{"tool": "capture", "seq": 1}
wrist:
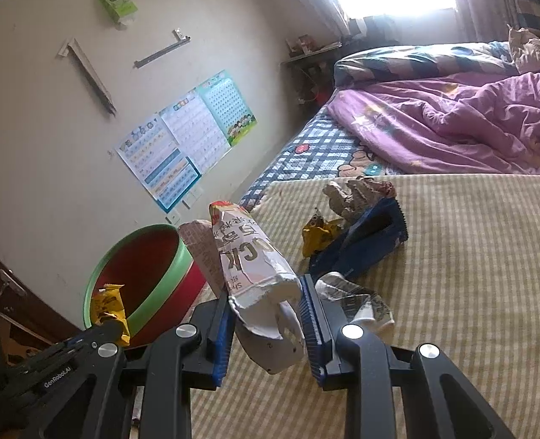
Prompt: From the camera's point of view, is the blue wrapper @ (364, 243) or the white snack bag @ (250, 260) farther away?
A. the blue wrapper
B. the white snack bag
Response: A

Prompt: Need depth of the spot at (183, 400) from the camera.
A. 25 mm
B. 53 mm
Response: B

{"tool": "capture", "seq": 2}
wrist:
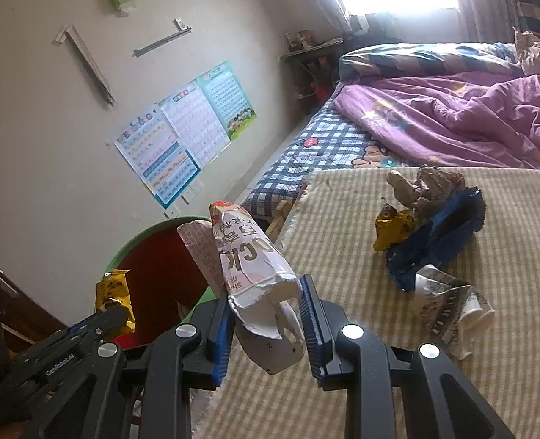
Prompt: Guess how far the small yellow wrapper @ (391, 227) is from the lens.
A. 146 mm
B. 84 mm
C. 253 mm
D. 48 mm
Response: C

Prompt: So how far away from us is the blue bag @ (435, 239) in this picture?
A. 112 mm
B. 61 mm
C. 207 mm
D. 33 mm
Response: C

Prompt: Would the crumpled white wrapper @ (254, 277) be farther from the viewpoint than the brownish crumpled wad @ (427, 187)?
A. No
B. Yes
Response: A

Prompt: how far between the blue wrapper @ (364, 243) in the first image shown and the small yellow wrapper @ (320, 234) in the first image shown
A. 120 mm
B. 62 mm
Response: B

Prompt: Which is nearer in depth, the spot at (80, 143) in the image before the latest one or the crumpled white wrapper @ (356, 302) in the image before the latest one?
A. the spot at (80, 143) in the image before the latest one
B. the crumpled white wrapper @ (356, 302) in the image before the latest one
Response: B

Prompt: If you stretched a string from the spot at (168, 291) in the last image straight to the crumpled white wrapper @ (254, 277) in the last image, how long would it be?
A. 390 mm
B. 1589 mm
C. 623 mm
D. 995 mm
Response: A

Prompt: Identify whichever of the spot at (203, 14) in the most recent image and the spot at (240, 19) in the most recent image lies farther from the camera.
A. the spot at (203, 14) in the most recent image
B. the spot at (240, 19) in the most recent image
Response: B

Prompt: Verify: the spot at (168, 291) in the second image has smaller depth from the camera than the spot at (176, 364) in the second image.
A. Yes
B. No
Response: B

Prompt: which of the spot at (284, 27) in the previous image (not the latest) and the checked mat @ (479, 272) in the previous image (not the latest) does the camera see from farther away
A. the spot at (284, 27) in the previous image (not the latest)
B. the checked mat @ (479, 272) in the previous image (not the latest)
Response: A

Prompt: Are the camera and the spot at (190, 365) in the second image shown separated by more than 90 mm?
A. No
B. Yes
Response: A

